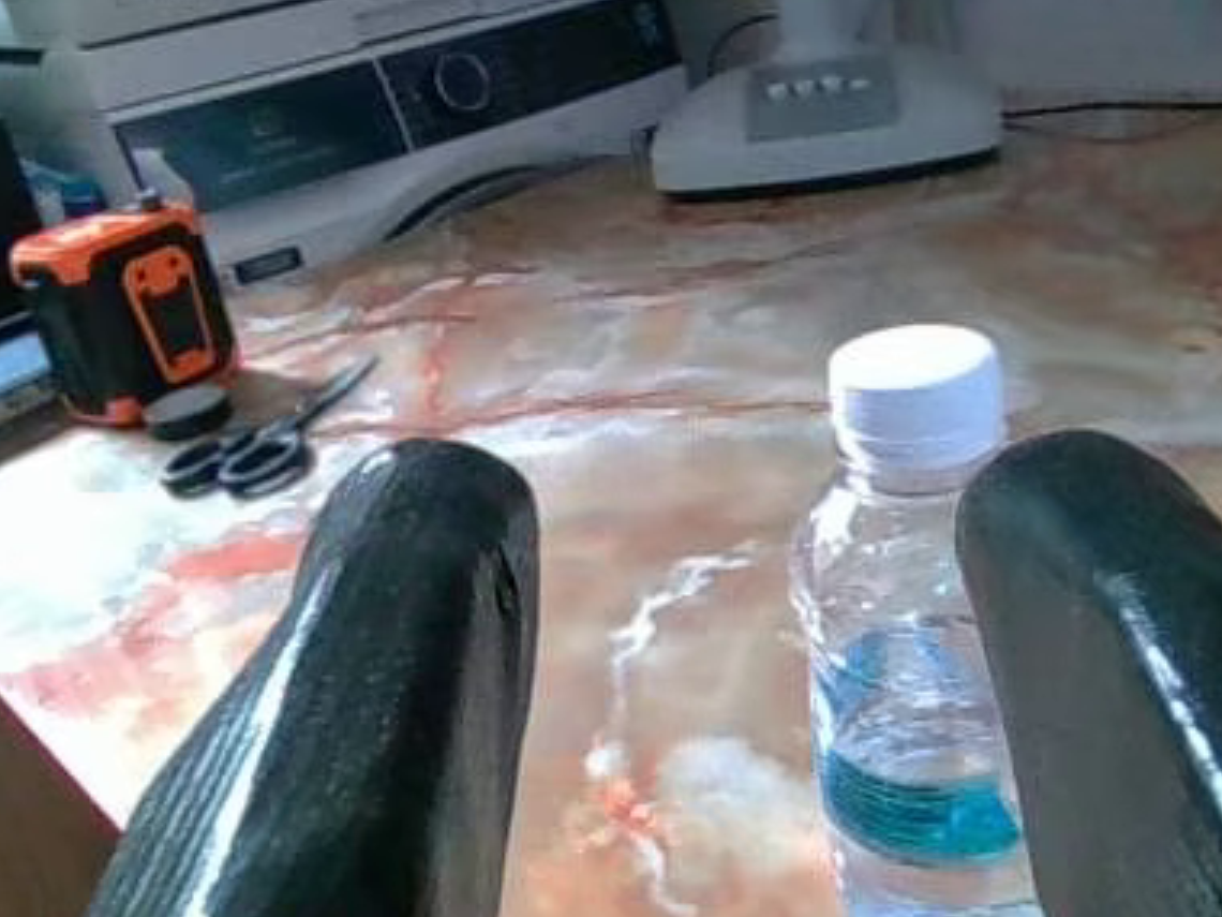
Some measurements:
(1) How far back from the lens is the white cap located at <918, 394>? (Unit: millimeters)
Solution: 216 millimeters
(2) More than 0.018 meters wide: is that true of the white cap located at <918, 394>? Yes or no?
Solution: yes
